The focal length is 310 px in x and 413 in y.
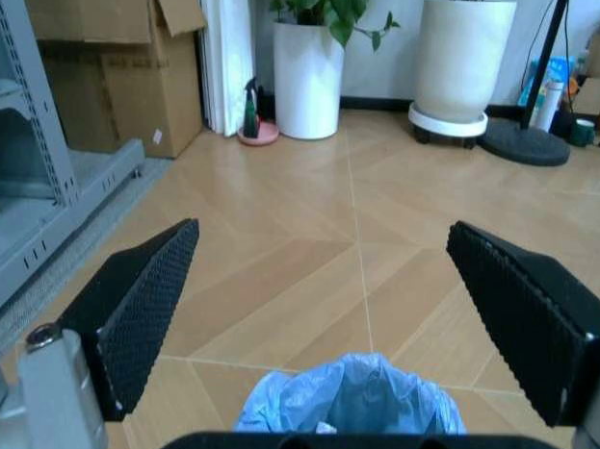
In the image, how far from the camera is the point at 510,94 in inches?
76.33

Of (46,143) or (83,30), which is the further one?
(83,30)

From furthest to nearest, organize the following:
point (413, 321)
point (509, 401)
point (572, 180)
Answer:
point (572, 180), point (413, 321), point (509, 401)

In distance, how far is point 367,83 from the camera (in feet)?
6.496

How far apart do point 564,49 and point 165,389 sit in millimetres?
2401

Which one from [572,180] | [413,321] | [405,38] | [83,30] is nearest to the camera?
[413,321]

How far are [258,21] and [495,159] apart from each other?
135.9cm

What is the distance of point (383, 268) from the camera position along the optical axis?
0.903 m

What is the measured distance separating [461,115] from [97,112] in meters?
1.676

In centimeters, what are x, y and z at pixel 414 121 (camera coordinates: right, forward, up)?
(59.8, 162.4, 40.2)

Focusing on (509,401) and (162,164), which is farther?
(162,164)

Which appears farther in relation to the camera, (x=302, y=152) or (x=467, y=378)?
(x=302, y=152)

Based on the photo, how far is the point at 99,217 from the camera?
1.042m

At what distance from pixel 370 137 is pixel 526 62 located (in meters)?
1.077

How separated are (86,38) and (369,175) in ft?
3.900

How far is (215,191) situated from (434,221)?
31.94 inches

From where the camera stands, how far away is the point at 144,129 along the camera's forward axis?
4.460ft

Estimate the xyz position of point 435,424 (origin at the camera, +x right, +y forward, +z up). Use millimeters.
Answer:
(144, 327, -159)

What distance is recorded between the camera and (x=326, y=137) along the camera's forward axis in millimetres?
1648

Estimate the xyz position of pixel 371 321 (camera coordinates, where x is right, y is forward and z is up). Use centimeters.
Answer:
(17.5, 76.4, -17.9)

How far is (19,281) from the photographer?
0.739 meters

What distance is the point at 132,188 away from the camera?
1201 mm

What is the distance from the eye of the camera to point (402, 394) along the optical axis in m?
0.354
